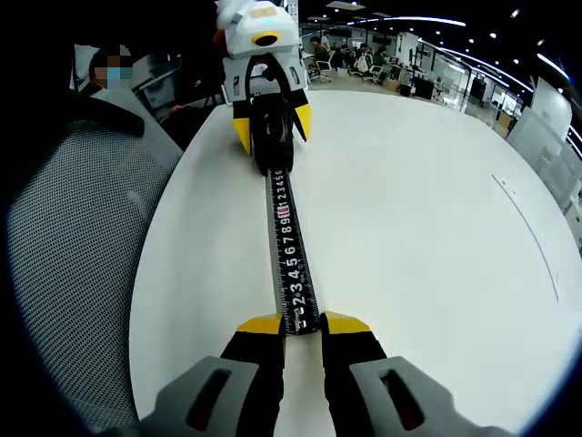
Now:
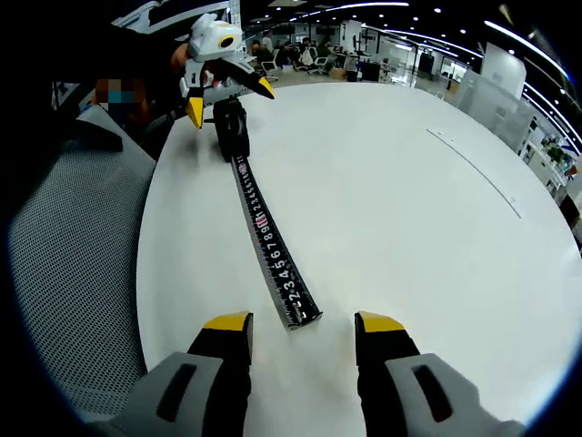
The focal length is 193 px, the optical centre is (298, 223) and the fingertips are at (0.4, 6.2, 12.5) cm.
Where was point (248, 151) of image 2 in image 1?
[291, 163]
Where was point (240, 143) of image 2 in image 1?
[282, 153]
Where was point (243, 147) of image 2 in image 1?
[285, 160]
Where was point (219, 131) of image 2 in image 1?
[256, 133]
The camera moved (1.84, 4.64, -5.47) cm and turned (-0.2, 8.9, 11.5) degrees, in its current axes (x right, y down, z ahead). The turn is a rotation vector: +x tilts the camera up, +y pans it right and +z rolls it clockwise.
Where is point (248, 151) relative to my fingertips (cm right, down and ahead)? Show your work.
Match in image 1: (291, 163)
Lens distortion: too large to triangulate
Depth ≈ 26.4 cm
Right of the camera ≈ -7.3 cm
Down from the camera ≈ -10.7 cm
From the fingertips = (right, down, depth) − fingertips = (-7.3, -10.7, 26.4) − (0.4, 6.2, 12.5) = (-7.7, -16.9, 13.9) cm
Would closing now pinch that exact spot? no
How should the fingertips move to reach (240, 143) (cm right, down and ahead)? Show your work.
Match in image 1: (282, 153)
Lens distortion: too large to triangulate
Depth ≈ 24.9 cm
Right of the camera ≈ -8.2 cm
Down from the camera ≈ -11.5 cm
From the fingertips = (right, down, depth) − fingertips = (-8.2, -11.5, 24.9) − (0.4, 6.2, 12.5) = (-8.6, -17.7, 12.4) cm
Would closing now pinch that exact spot? no
